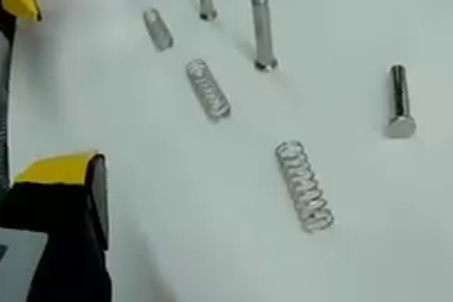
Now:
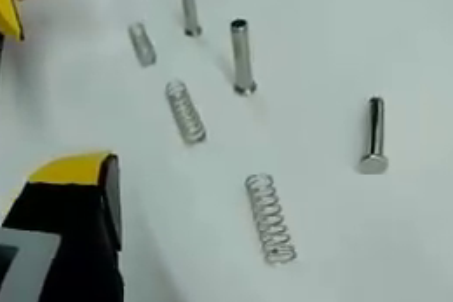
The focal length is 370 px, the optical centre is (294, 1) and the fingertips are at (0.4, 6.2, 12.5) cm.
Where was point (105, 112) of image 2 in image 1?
[121, 97]
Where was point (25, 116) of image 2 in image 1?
[40, 104]
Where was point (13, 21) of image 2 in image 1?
[30, 4]
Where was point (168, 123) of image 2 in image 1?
[190, 100]
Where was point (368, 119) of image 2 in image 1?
[391, 86]
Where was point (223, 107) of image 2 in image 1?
[246, 83]
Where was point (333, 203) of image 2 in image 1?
[365, 167]
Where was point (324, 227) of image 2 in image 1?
[357, 193]
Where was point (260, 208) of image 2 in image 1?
[292, 175]
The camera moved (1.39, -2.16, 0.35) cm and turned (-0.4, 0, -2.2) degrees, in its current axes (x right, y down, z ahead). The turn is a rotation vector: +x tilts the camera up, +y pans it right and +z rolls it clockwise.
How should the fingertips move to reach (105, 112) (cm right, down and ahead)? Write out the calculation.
In image 1: (121, 97)
Lens distortion: too large to triangulate
Depth ≈ 24.5 cm
Right of the camera ≈ -14.4 cm
Down from the camera ≈ 8.4 cm
Offset = (right, down, depth) - fingertips = (-14.4, 8.4, 24.5) - (0.4, 6.2, 12.5) = (-14.8, 2.2, 12.0) cm
Would closing now pinch that exact spot? no
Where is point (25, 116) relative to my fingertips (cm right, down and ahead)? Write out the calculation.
In image 1: (40, 104)
Lens distortion: too large to triangulate
Depth ≈ 23.0 cm
Right of the camera ≈ -21.8 cm
Down from the camera ≈ 9.3 cm
Offset = (right, down, depth) - fingertips = (-21.8, 9.3, 23.0) - (0.4, 6.2, 12.5) = (-22.2, 3.1, 10.5) cm
Would closing now pinch that exact spot? no
